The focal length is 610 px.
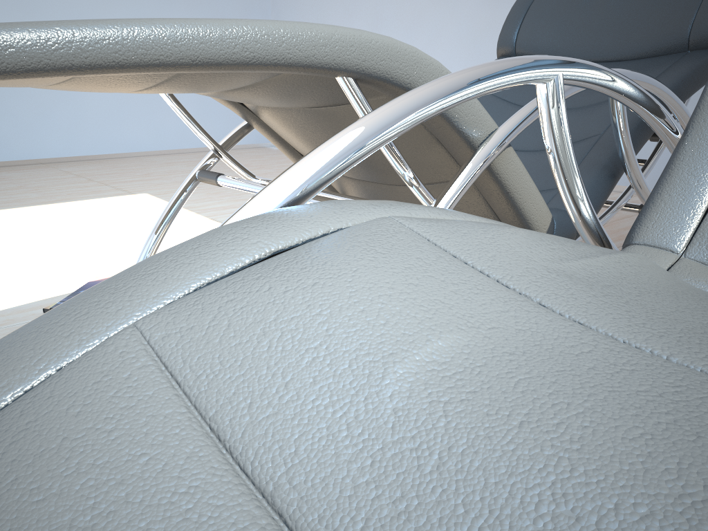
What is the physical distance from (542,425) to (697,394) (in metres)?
0.07

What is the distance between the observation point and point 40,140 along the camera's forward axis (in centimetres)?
498

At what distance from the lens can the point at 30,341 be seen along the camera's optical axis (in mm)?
323

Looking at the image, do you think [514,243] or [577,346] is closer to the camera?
[577,346]

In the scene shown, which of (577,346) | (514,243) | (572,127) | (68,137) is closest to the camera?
(577,346)

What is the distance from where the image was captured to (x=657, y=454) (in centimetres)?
21

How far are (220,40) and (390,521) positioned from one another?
2.10 feet

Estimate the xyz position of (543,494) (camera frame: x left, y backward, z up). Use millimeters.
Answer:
(-63, -204, -76)

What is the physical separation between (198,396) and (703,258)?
2.47 ft

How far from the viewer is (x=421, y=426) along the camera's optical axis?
241 mm

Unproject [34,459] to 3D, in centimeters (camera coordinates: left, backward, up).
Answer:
(13, -25, -8)

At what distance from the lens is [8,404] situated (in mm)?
292

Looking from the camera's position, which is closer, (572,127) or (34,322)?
(34,322)

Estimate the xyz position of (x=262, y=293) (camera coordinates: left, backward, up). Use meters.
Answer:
(0.05, -0.32, -0.01)

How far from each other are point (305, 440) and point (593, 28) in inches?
78.7

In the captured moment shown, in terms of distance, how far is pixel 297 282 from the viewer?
33 centimetres

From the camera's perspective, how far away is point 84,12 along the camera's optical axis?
5.00 m

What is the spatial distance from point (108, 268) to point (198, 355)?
2061 mm

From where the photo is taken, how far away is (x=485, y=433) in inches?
9.1

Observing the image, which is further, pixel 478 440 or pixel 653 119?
pixel 653 119

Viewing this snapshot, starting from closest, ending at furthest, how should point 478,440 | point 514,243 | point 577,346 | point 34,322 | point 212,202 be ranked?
point 478,440, point 577,346, point 34,322, point 514,243, point 212,202

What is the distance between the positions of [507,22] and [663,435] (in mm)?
2137

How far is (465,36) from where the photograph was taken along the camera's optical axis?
4442mm
